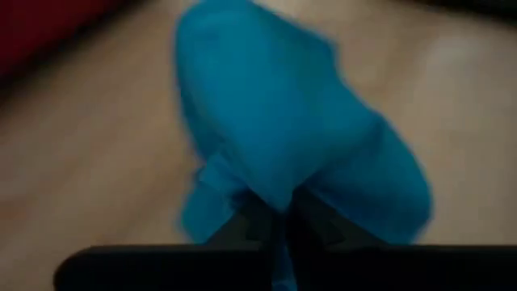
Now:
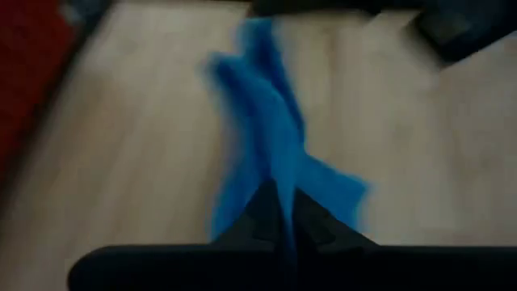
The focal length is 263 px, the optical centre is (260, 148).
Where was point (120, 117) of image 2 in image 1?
[168, 38]
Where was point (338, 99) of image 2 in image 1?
[389, 84]
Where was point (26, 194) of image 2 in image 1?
[63, 68]
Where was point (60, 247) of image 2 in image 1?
[63, 116]
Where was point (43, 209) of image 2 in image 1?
[68, 83]
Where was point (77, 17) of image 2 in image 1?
out of view
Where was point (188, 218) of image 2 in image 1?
[181, 134]
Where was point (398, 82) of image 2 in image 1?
[470, 90]
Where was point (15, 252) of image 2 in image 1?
[30, 106]
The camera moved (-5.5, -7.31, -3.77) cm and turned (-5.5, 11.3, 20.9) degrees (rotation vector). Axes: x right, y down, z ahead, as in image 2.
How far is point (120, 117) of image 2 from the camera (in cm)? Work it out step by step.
Same point in image 1: (168, 38)
Lens distortion: small
With the camera's turn undone = (168, 38) rotated by (5.5, -11.3, -20.9) degrees = (55, 50)
Shift in y = 50 - 117 = -67 px
Pixels from centre = 50 - 148 = -98 px
Depth = (focal length * move down - pixels from centre * move ahead) / shift = (263 * (-7.31) - (-98) * (-3.77)) / (-67) = (-1922.53 - 369.46) / (-67) = -2291.99 / (-67) = 34.2 cm
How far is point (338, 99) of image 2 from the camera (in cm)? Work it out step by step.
Same point in image 1: (389, 84)
Lens distortion: small
With the camera's turn undone = (389, 84) rotated by (5.5, -11.3, -20.9) degrees = (300, 30)
Shift in y = 30 - 99 = -69 px
Pixels from centre = 30 - 148 = -118 px
Depth = (focal length * move down - pixels from centre * move ahead) / shift = (263 * (-7.31) - (-118) * (-3.77)) / (-69) = (-1922.53 - 444.86) / (-69) = -2367.39 / (-69) = 34.3 cm
